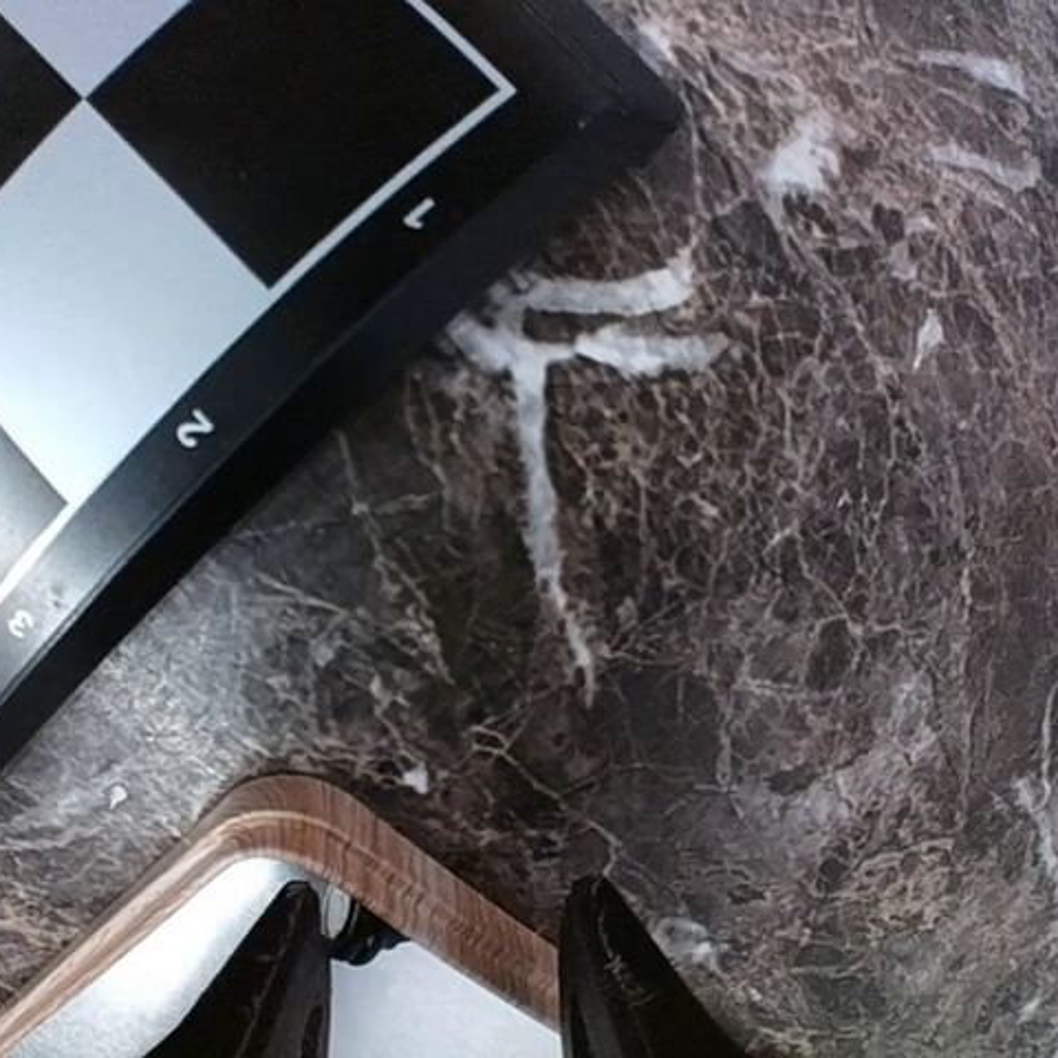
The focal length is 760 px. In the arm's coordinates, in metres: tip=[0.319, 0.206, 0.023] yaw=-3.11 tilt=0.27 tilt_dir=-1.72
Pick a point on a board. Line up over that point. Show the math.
Board: pixel (93, 252)
Where the gripper would land: (445, 912)
Offset right in the picture ≈ -0.037 m
Offset up in the picture ≈ 0.084 m
Picture right, in the arm's axes = (cos(yaw), sin(yaw)) = (cos(-3.11), sin(-3.11)) = (-1.000, -0.032)
Picture up, in the arm's axes = (-sin(yaw), cos(yaw)) = (0.032, -1.000)
Move = offset right * picture right + offset up * picture up = -0.037 * (-1.000, -0.032) + 0.084 * (0.032, -1.000) = (0.040, -0.083) m
Target = tip + move = (0.319, 0.206) + (0.040, -0.083) = (0.359, 0.123) m
Length of the move = sqrt(0.040^2 + (-0.083)^2) = 0.092 m
Lined up already (within 0.02 m)? 0.092 >= 0.02, so no
